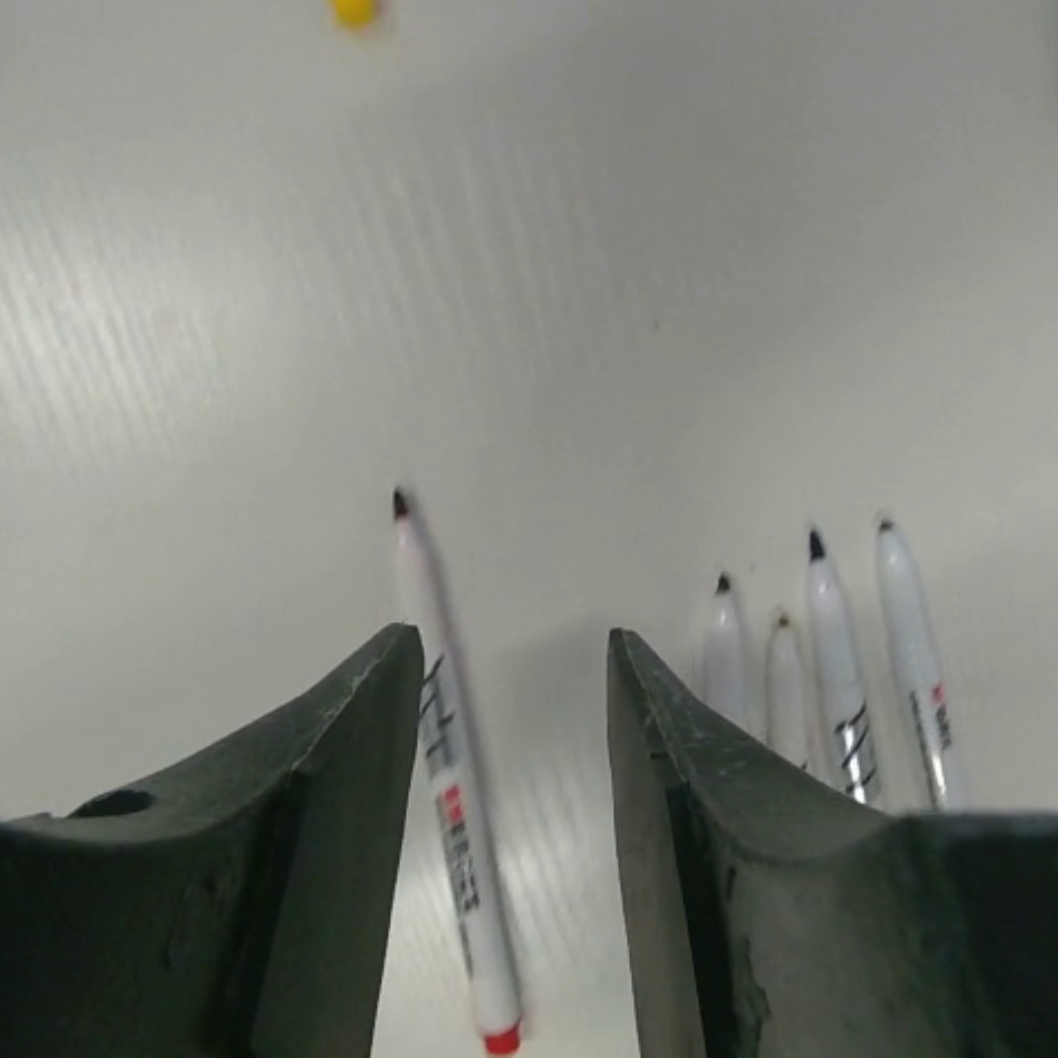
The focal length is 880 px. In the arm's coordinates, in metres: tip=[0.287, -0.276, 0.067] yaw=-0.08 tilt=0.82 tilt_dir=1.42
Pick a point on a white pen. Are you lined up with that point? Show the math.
White pen: at (445, 735)
Going straight down, the gripper lands at: (542, 612)
Offset right in the image ≈ -0.022 m
Offset up in the image ≈ -0.028 m
Image right, in the arm's axes = (cos(yaw), sin(yaw)) = (cos(-0.08), sin(-0.08)) = (0.997, -0.080)
Image up, in the arm's axes = (-sin(yaw), cos(yaw)) = (0.080, 0.997)
Move = offset right · image right + offset up · image up = -0.022 · (0.997, -0.080) + (-0.028) · (0.080, 0.997) = (-0.024, -0.026) m
Target = tip + move = (0.287, -0.276) + (-0.024, -0.026) = (0.263, -0.302) m
Length of the move = √((-0.024)² + (-0.026)²) = 0.035 m
Lined up (within 0.02 m)? 0.035 ≥ 0.02, so no
